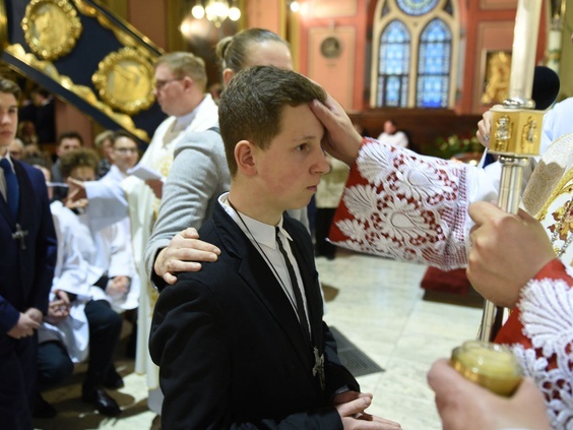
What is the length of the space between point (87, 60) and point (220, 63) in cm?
390

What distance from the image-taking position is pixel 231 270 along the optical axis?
1218mm

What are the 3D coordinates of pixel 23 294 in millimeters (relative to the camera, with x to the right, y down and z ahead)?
(-1278, 385, 2596)

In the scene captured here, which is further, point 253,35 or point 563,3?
point 563,3

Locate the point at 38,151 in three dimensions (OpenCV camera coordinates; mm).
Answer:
(-2290, -582, 4903)

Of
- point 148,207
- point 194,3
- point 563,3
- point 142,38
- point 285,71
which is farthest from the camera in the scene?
point 194,3

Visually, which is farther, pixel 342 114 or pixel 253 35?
pixel 253 35

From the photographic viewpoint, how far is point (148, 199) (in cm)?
327

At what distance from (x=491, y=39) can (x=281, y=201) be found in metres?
12.0

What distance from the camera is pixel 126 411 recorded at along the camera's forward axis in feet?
10.9

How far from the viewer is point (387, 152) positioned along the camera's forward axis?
1.33 m

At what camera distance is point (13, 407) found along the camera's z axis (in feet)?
8.05

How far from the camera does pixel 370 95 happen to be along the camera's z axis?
12.8m

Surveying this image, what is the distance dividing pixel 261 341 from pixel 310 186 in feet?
1.31

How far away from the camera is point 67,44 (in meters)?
5.51

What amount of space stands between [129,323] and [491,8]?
416 inches

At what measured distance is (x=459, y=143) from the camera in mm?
9428

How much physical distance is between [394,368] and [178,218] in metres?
2.52

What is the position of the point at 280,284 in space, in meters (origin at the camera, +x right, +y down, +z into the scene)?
(-0.01, 0.17, 1.31)

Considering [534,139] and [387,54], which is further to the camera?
[387,54]

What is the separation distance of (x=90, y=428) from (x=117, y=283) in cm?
93

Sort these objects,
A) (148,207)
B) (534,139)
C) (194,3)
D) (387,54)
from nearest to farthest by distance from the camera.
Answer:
(534,139) < (148,207) < (387,54) < (194,3)

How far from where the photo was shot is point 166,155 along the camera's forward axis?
2.92m
